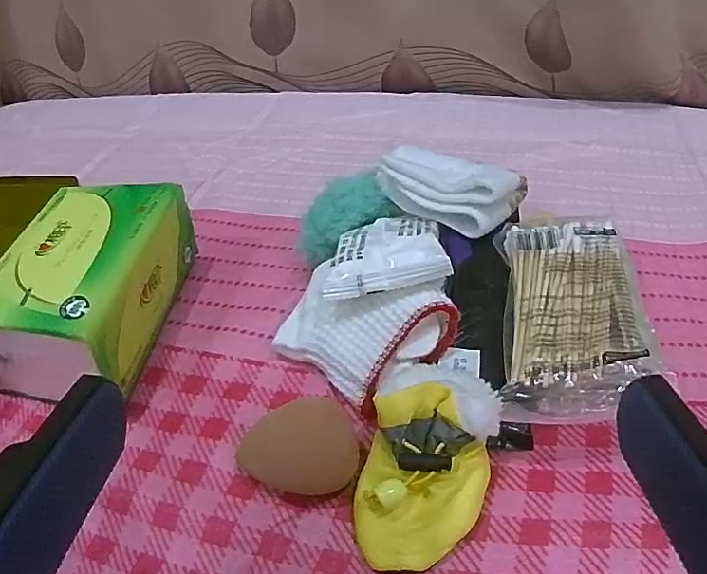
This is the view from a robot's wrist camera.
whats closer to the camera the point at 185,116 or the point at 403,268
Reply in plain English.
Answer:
The point at 403,268 is closer.
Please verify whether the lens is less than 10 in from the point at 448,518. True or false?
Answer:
True
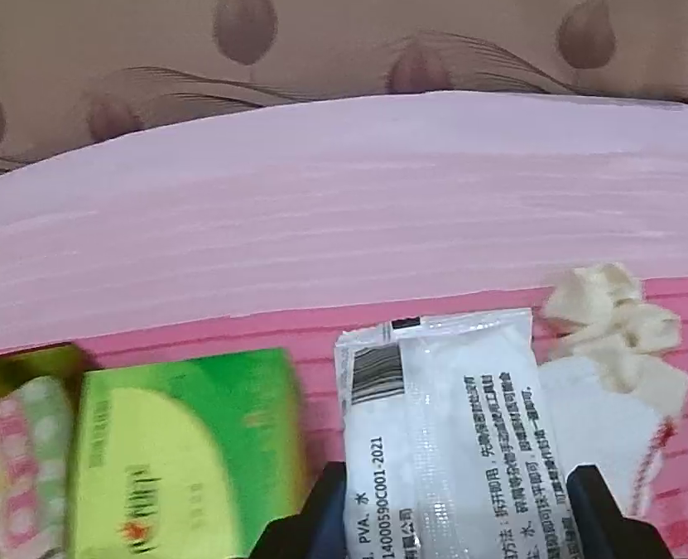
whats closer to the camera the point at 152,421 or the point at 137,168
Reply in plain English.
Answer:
The point at 152,421 is closer.
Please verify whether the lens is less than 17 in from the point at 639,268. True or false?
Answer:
True
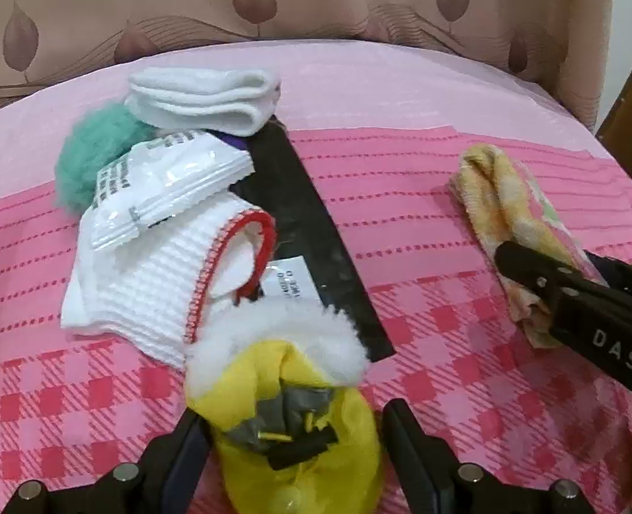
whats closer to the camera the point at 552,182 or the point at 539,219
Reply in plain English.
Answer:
The point at 539,219 is closer.
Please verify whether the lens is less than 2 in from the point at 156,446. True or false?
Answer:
False
